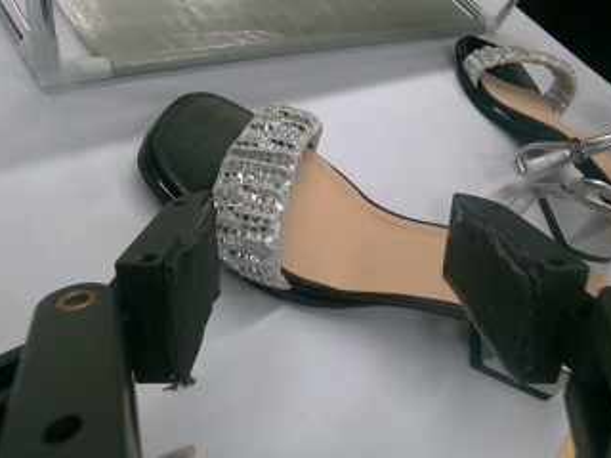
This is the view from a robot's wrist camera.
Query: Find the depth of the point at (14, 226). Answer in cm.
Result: 16.2 centimetres, roughly.
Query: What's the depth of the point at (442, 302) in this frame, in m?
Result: It's roughly 0.183 metres from the lens.
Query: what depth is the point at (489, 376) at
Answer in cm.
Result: The camera is 20.6 centimetres from the point at (489, 376).
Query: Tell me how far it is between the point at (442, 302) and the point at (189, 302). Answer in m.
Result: Best guess: 0.131 metres.
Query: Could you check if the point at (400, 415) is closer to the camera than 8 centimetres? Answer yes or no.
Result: no
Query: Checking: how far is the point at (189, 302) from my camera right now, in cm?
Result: It's 8.4 centimetres away.
